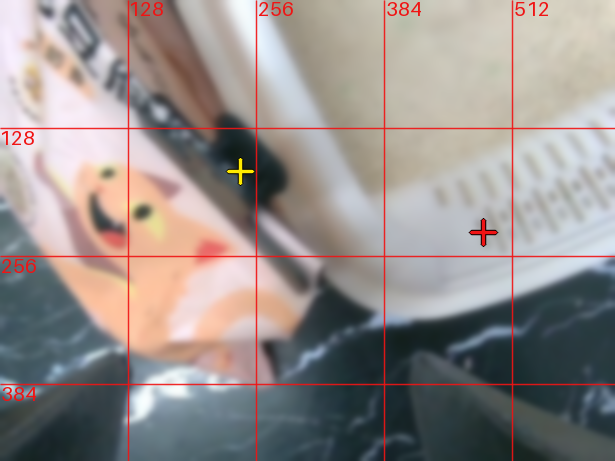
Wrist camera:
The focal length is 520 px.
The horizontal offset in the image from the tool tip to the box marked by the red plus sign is 0.105 m to the right.
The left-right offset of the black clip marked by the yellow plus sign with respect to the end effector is 0.012 m to the left.
